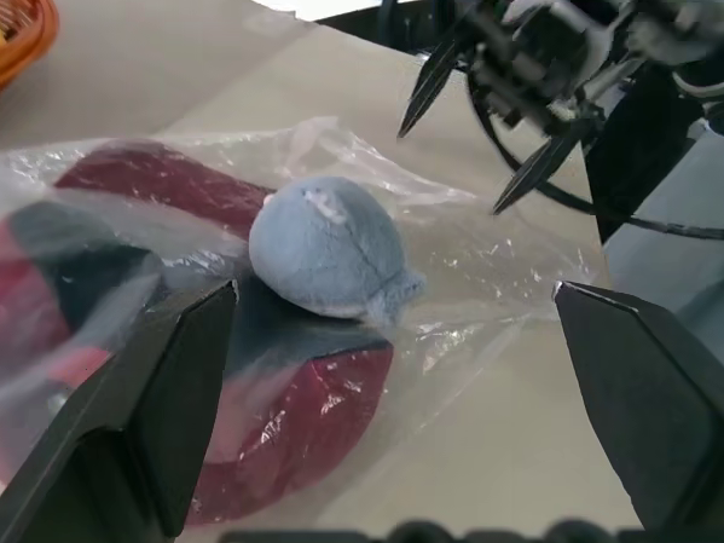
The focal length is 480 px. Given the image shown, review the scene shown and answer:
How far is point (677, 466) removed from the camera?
6.5 cm

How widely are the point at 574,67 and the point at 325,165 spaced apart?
0.581 ft

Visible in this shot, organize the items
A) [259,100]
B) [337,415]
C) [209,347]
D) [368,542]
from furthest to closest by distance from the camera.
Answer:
[259,100], [337,415], [209,347], [368,542]

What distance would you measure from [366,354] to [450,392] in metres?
0.071

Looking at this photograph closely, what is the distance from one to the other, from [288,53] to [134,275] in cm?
41.7

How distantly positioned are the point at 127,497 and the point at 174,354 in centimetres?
2.0

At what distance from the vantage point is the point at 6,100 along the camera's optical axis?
32.1 cm

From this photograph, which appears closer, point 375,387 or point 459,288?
point 375,387

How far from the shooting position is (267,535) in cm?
4.9

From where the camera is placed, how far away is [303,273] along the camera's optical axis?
0.183m

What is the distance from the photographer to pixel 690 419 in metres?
0.064

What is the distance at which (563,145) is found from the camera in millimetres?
257

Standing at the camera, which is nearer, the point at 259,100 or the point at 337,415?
the point at 337,415

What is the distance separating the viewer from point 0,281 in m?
0.151

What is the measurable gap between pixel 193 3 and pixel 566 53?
1.533 feet

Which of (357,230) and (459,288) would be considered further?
(459,288)

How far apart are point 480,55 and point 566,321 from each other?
0.658 ft

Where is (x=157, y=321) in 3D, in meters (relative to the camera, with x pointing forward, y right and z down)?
(0.076, -0.033, 0.008)

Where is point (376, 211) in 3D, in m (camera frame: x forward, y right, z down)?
(0.196, 0.006, -0.025)

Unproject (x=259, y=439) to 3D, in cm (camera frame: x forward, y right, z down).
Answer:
(15.9, -3.5, 5.7)

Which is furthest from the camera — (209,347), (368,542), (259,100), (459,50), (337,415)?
(259,100)

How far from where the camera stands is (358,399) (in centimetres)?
18.8

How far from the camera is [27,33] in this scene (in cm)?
30.7
